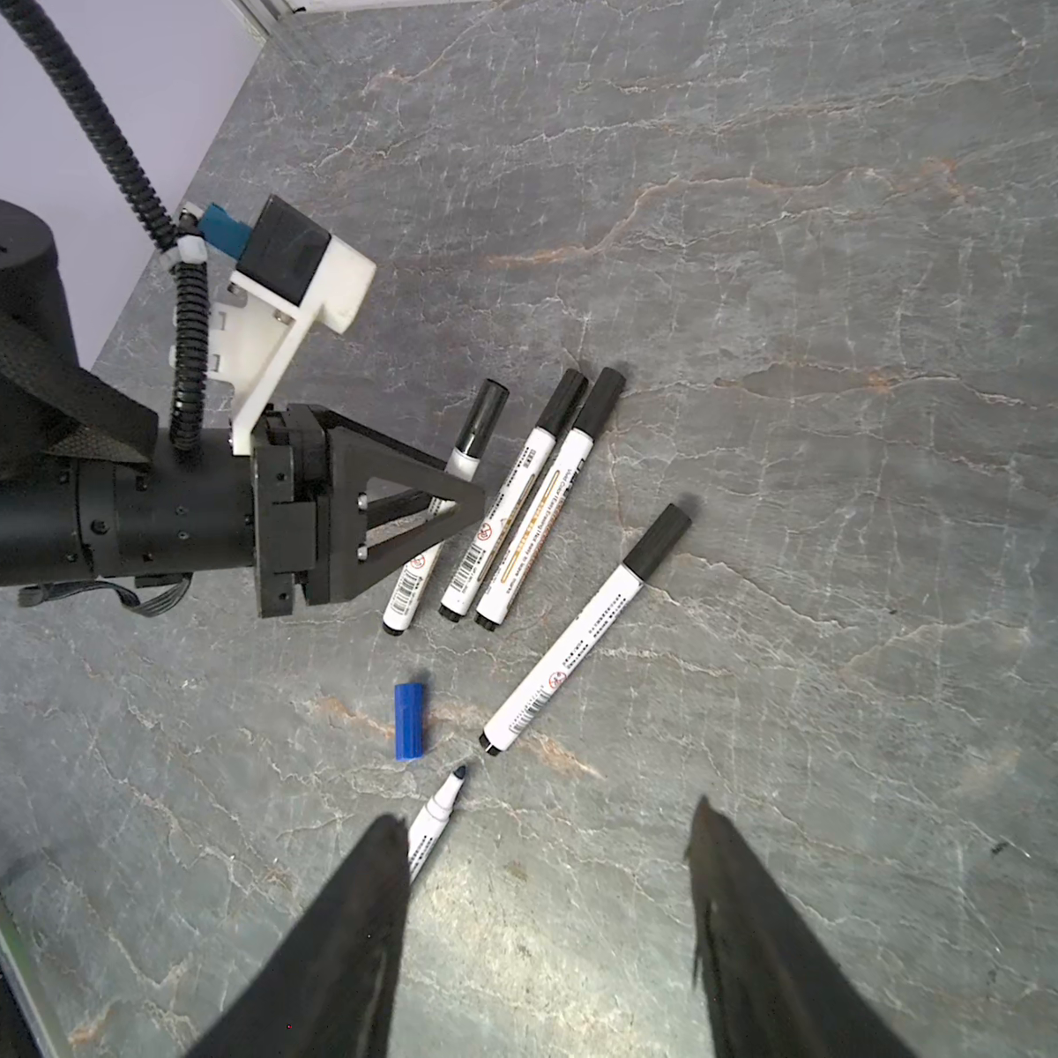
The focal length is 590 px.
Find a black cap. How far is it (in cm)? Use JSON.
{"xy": [671, 523], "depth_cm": 26.4}
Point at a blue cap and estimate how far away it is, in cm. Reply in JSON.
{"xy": [412, 692], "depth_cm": 30.1}
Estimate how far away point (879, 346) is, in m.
0.258
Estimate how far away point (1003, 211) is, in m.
0.251
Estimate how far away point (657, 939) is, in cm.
23.4
